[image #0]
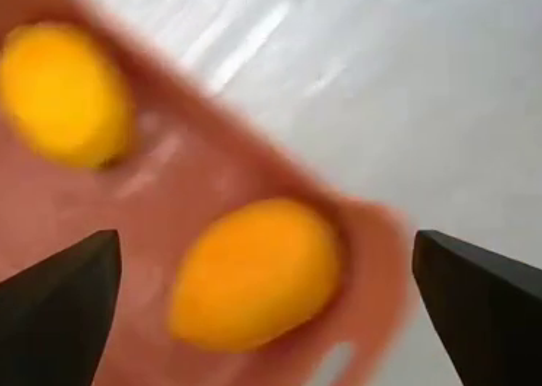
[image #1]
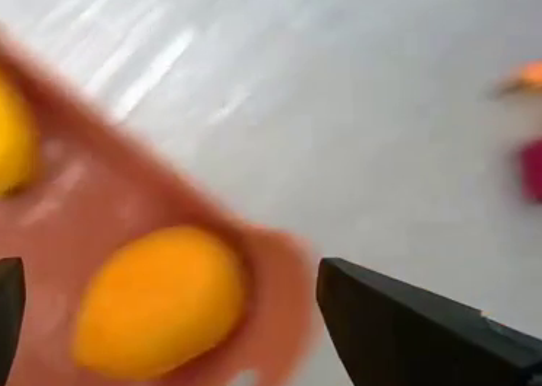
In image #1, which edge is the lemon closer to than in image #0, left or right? Left.
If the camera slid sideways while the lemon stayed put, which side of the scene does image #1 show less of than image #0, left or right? Left.
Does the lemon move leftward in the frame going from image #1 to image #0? No.
